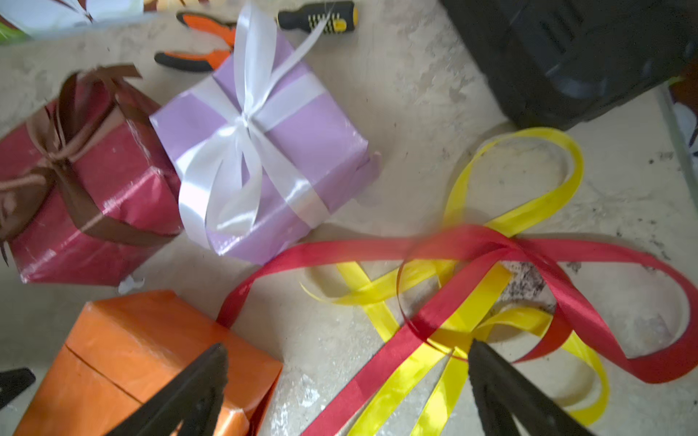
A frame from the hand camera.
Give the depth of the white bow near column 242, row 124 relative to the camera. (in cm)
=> 17.8 centimetres.
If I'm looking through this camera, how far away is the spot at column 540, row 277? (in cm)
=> 21.8 centimetres.
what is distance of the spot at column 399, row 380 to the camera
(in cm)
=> 21.1 centimetres.
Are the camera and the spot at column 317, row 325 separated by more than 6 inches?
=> Yes.
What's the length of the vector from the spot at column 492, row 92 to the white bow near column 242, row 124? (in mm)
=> 246 millimetres.
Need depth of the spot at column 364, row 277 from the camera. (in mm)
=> 232 millimetres.
